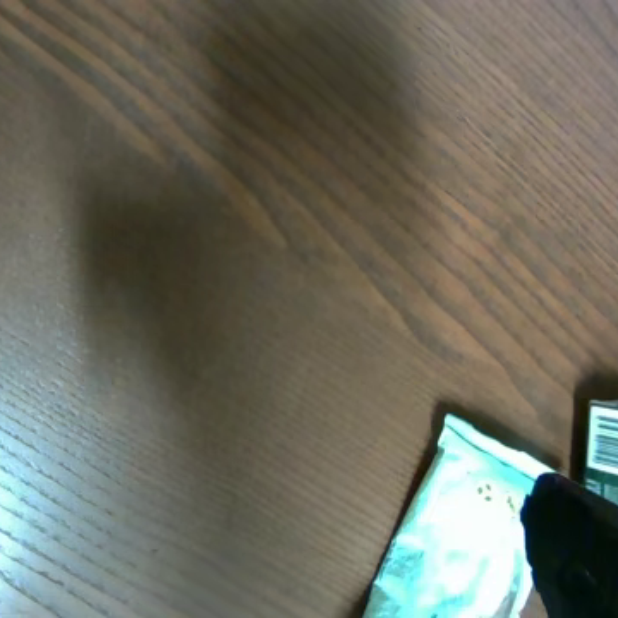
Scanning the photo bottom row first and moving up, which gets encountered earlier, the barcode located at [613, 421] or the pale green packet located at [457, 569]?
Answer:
The pale green packet
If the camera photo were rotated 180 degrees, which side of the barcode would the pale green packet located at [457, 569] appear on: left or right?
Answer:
Right
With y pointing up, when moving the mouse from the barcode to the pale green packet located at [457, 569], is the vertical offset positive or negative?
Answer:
Negative
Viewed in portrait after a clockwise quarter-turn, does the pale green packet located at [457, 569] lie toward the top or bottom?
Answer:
Bottom
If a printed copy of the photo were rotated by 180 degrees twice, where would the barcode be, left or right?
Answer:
Right
